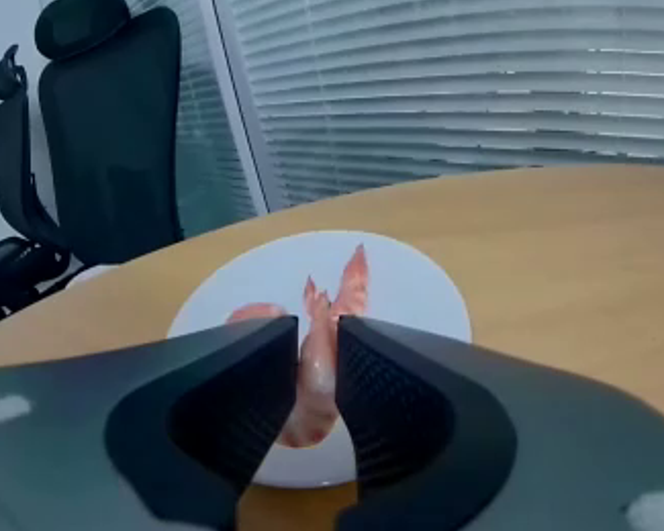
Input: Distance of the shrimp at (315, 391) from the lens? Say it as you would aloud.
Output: four inches
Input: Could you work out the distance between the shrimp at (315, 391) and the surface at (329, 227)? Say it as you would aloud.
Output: six inches
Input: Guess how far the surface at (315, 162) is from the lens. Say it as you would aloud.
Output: nineteen inches
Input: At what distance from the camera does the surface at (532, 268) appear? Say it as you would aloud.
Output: seven inches
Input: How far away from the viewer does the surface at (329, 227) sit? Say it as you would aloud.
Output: nine inches
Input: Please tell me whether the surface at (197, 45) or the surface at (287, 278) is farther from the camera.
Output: the surface at (197, 45)
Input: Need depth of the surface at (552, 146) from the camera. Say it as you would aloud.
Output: eleven inches
